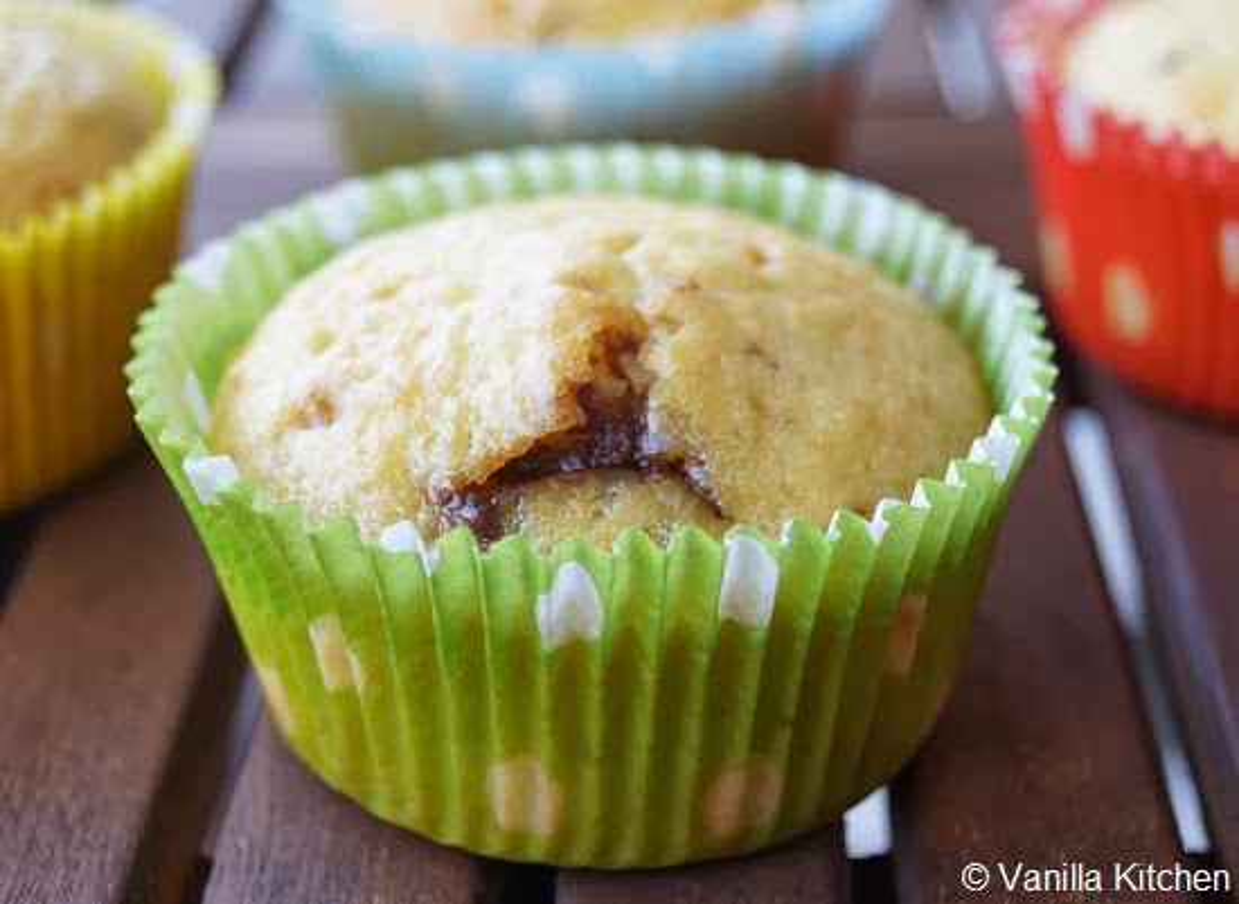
depth of the point at (834, 210): 0.229 m
sensor-to-muffin at (595, 490) distance: 0.190 m
the point at (1195, 50) minus the green polka dot cupcake liner at (589, 625) depth: 0.065 m
the baked muffin top at (598, 379) observed depth: 0.192 m
the point at (408, 605) camera depth: 0.183 m
